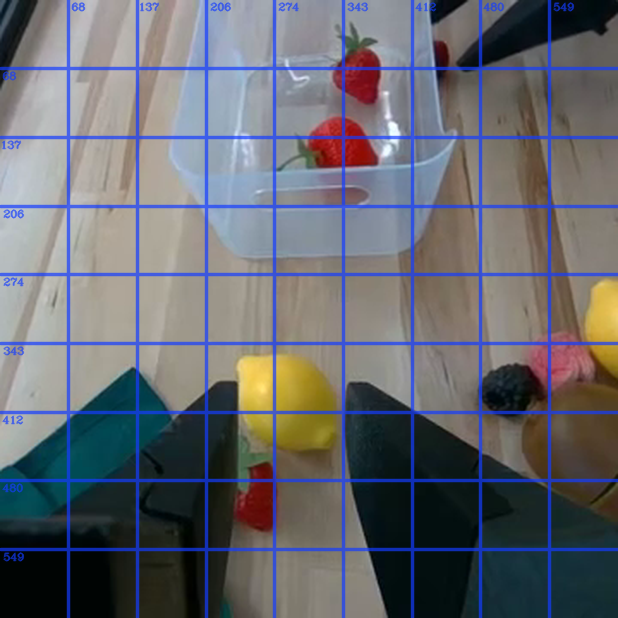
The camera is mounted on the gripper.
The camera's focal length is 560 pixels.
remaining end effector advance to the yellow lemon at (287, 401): 134 millimetres
